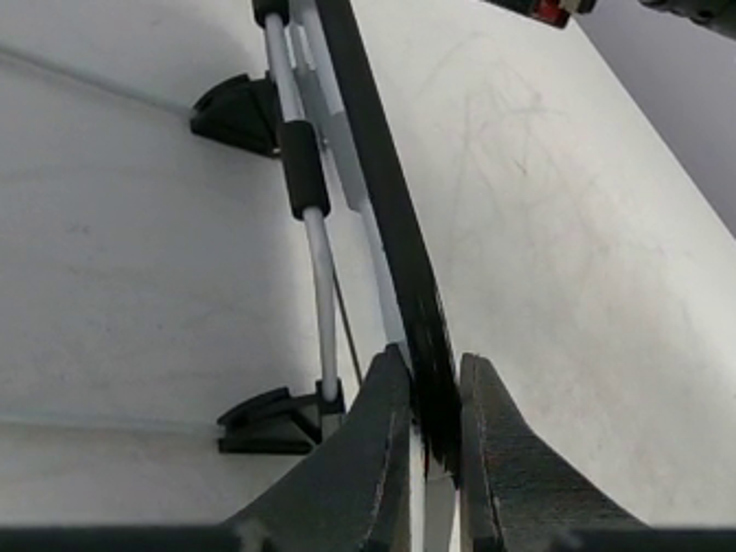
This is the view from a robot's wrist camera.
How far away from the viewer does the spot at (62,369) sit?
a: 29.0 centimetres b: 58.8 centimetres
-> a
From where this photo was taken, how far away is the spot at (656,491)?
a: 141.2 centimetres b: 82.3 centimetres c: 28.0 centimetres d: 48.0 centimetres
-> d
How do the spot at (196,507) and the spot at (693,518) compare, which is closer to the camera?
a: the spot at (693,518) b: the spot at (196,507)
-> b
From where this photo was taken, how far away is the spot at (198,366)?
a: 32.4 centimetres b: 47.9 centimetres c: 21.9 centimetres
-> a
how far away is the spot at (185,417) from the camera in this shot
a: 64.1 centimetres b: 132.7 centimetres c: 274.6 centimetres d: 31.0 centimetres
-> d
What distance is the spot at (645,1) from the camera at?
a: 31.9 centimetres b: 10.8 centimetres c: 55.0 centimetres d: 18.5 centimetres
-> a
